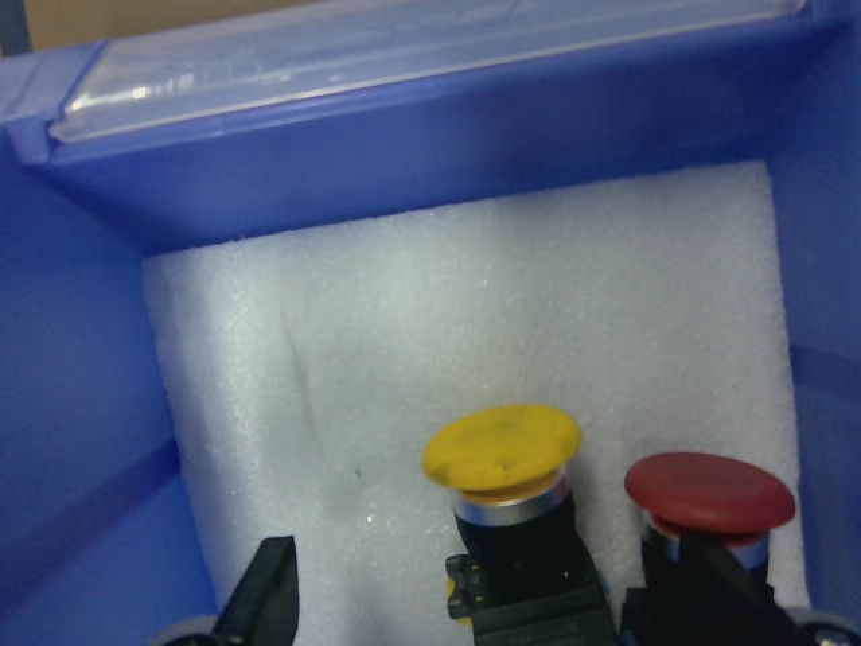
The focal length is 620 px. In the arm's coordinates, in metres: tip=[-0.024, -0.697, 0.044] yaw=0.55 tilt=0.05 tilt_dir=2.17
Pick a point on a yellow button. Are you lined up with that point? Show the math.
Yellow button: pixel (503, 447)
Spot straight below the gripper: (482, 549)
Gap right in the picture ≈ 0.005 m
Gap up in the picture ≈ 0.030 m
Picture right, in the arm's axes = (cos(yaw), sin(yaw)) = (cos(0.55), sin(0.55)) = (0.853, 0.523)
Picture up, in the arm's axes = (-sin(yaw), cos(yaw)) = (-0.523, 0.853)
Move = gap right × picture right + gap up × picture up = 0.005 × (0.853, 0.523) + 0.030 × (-0.523, 0.853) = (-0.011, 0.028) m
Target = tip + move = (-0.024, -0.697) + (-0.011, 0.028) = (-0.035, -0.669) m
Length of the move = √((-0.011)² + 0.028²) = 0.030 m
Lined up (within 0.02 m)? 0.030 ≥ 0.02, so no
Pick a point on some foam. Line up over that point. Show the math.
Foam: pixel (616, 303)
Spot straight below the gripper: (482, 549)
Gap right in the picture ≈ 0.040 m
Gap up in the picture ≈ 0.063 m
Picture right, in the arm's axes = (cos(yaw), sin(yaw)) = (cos(0.55), sin(0.55)) = (0.853, 0.523)
Picture up, in the arm's axes = (-sin(yaw), cos(yaw)) = (-0.523, 0.853)
Move = gap right × picture right + gap up × picture up = 0.040 × (0.853, 0.523) + 0.063 × (-0.523, 0.853) = (0.001, 0.075) m
Target = tip + move = (-0.024, -0.697) + (0.001, 0.075) = (-0.023, -0.622) m
Length of the move = √(0.001² + 0.075²) = 0.075 m
Lined up already (within 0.02 m)? 0.075 ≥ 0.02, so no
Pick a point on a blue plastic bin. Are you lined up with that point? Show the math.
Blue plastic bin: pixel (100, 555)
Spot straight below the gripper: (482, 549)
Gap right in the picture ≈ -0.089 m
Gap up in the picture ≈ 0.008 m
Picture right, in the arm's axes = (cos(yaw), sin(yaw)) = (cos(0.55), sin(0.55)) = (0.853, 0.523)
Picture up, in the arm's axes = (-sin(yaw), cos(yaw)) = (-0.523, 0.853)
Move = gap right × picture right + gap up × picture up = -0.089 × (0.853, 0.523) + 0.008 × (-0.523, 0.853) = (-0.080, -0.040) m
Target = tip + move = (-0.024, -0.697) + (-0.080, -0.040) = (-0.104, -0.737) m
Length of the move = √((-0.080)² + (-0.040)²) = 0.089 m
Lined up (within 0.02 m)? 0.089 ≥ 0.02, so no
